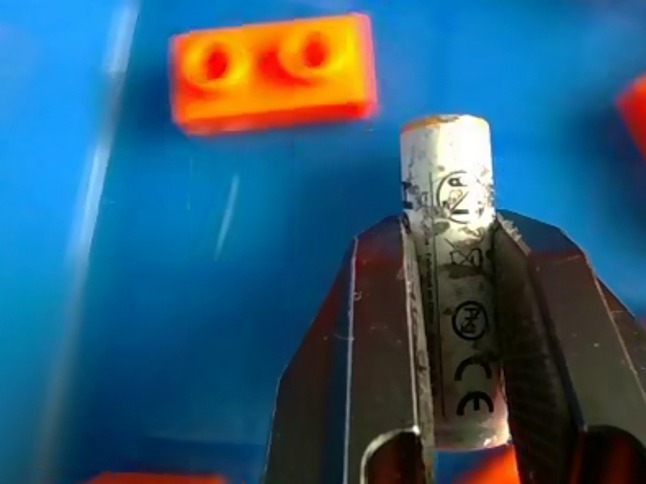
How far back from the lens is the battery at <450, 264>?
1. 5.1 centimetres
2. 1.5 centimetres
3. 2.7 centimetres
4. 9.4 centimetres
4.
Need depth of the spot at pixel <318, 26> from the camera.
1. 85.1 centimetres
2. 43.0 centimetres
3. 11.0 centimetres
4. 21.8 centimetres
3.
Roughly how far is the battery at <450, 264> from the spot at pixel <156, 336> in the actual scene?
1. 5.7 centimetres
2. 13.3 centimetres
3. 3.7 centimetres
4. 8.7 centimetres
1.
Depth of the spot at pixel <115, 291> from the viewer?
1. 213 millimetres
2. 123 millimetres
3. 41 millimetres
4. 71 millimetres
2.
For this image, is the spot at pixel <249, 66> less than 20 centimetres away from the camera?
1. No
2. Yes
2.
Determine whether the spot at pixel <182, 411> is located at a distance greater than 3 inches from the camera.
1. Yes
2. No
1.
